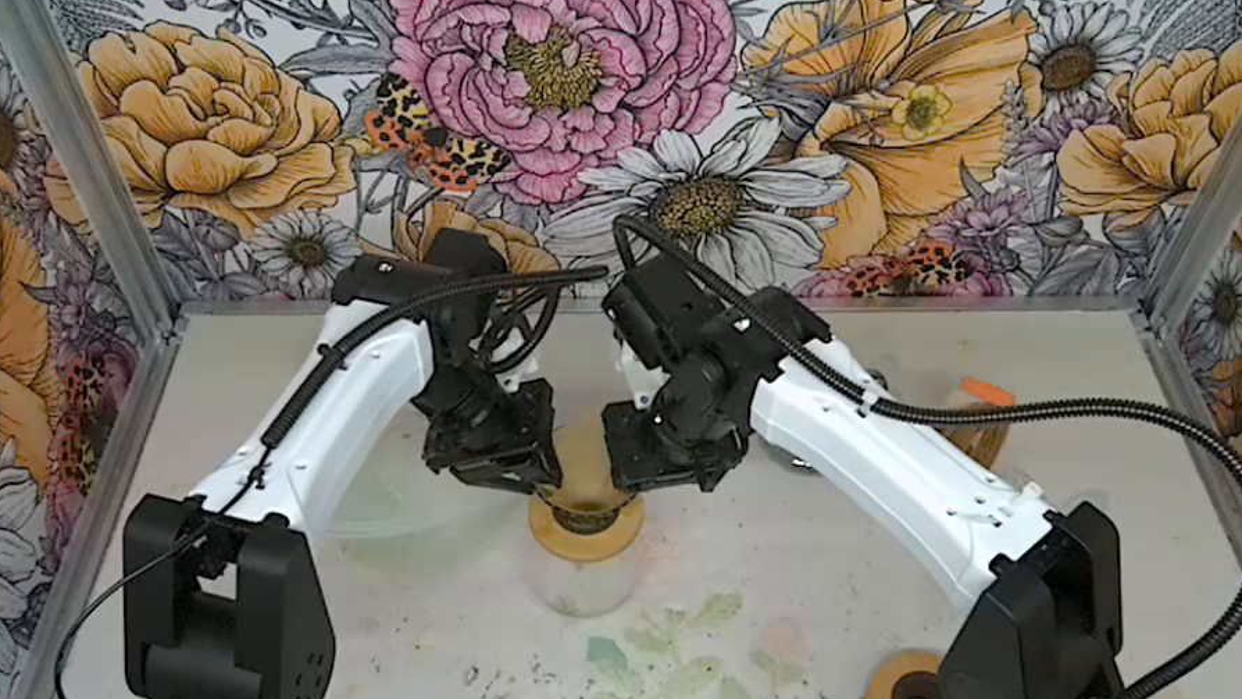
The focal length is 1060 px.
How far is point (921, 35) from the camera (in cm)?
103.4
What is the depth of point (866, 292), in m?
1.296
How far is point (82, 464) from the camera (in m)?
1.122
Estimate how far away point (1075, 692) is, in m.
0.590
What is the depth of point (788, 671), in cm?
95.1
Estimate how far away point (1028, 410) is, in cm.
57.2
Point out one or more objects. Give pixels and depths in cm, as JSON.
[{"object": "clear glass carafe", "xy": [581, 589], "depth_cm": 100.5}]
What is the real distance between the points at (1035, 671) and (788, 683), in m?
0.406
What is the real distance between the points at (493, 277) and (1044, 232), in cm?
73.1
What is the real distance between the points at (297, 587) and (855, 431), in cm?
31.8
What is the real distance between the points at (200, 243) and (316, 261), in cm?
13.0
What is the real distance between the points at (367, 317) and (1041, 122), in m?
0.791
